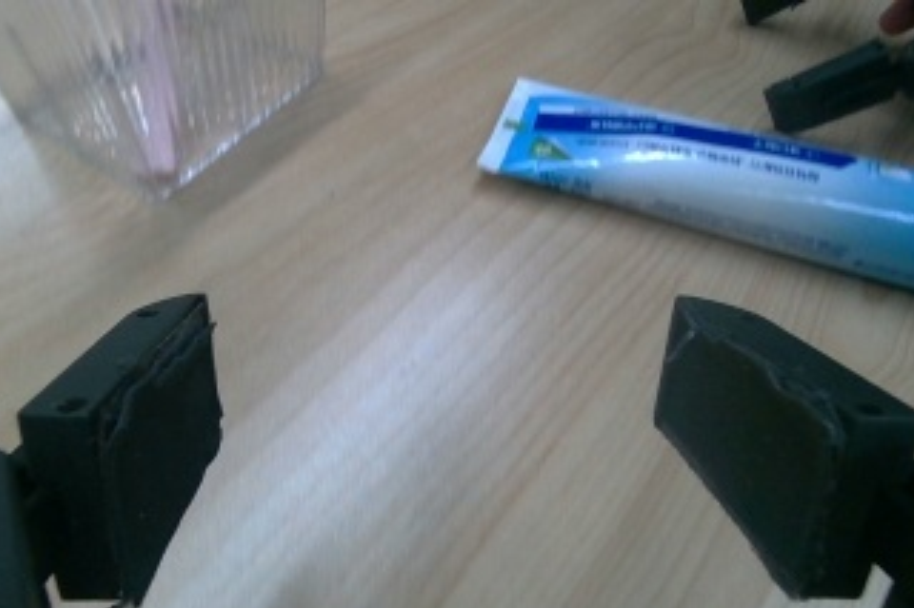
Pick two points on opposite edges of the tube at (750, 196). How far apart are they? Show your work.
Real size: about 3.7 cm
Opposite edges: (739, 241), (767, 136)
Apparent size = sqrt((767 - 739)^2 + (241 - 136)^2) = 109 px
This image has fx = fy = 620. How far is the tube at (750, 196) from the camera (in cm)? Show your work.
Distance from the camera = focal length * real size / apparent size = 620 * 3.7 / 109 = 21.0 cm
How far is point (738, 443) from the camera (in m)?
0.079
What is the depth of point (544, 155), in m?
0.226
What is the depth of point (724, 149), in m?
0.214
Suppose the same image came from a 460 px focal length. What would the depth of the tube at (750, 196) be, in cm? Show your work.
Distance from the camera = focal length * real size / apparent size = 460 * 3.7 / 109 = 15.6 cm
